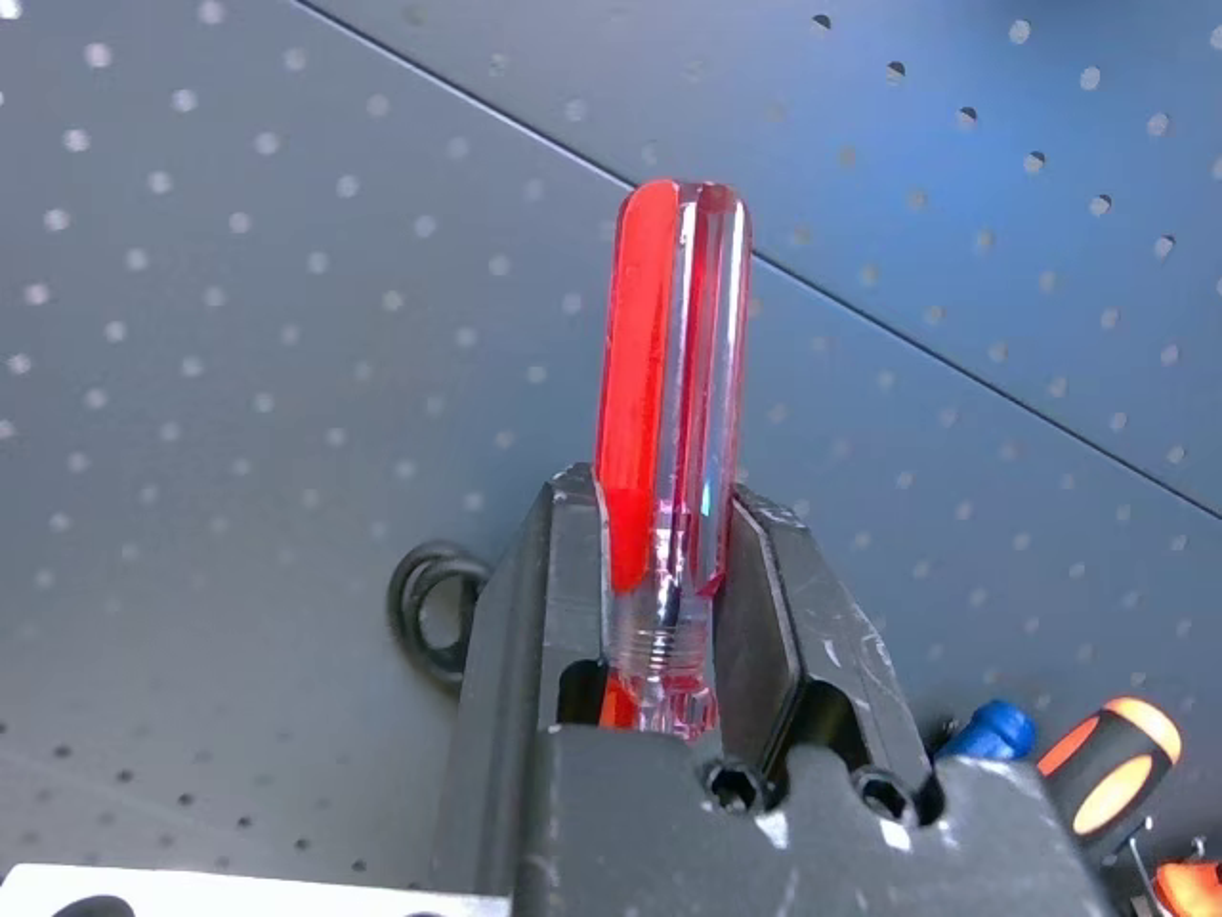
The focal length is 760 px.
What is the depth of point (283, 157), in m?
0.214
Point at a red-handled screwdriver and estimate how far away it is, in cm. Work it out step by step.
Location: (669, 409)
Edges: (595, 450), (736, 462)
Apparent size = sqrt((736 - 595)^2 + (462 - 450)^2) = 142 px
Real size ≈ 2.2 cm
Depth = focal length * real size / apparent size = 760 * 2.2 / 142 = 11.8 cm
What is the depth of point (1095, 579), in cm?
25.4
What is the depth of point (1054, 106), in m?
0.207
